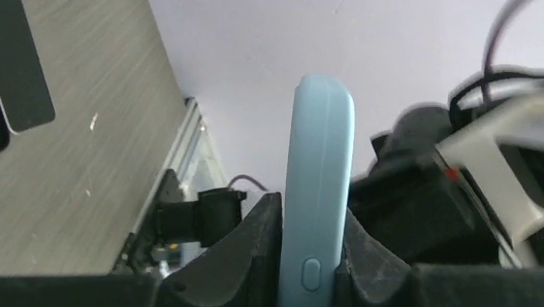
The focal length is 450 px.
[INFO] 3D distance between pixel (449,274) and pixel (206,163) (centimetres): 93.0
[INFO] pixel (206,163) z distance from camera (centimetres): 95.2
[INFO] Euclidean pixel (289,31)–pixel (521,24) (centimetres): 42.4
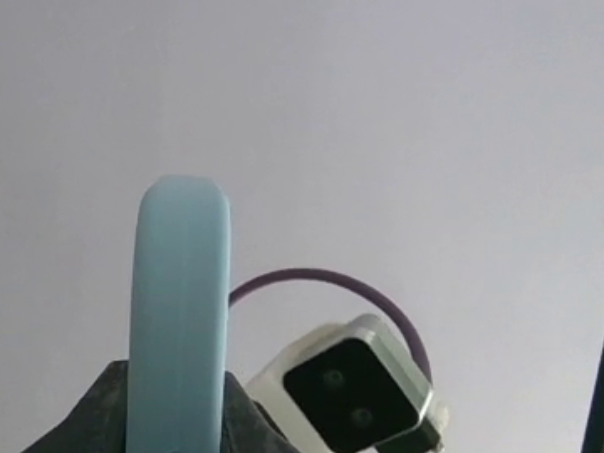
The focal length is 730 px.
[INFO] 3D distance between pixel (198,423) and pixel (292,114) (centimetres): 79.8
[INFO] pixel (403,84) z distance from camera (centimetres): 90.3
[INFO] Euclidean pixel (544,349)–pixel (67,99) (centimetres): 66.9
